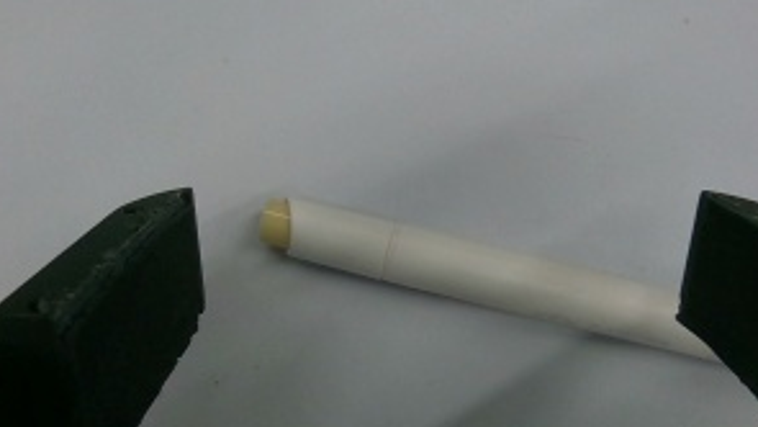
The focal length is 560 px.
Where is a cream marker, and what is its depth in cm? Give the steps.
Pixel: (386, 250)
Edges: (483, 306), (497, 251)
Span in pixels = √((497 - 483)² + (306 - 251)²) = 57 px
Actual span ≈ 1.2 cm
Distance = focal length · actual span / span in pixels = 560 · 1.2 / 57 = 11.8 cm
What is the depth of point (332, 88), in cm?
14.9
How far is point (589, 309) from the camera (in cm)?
11.5
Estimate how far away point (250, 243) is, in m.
0.129
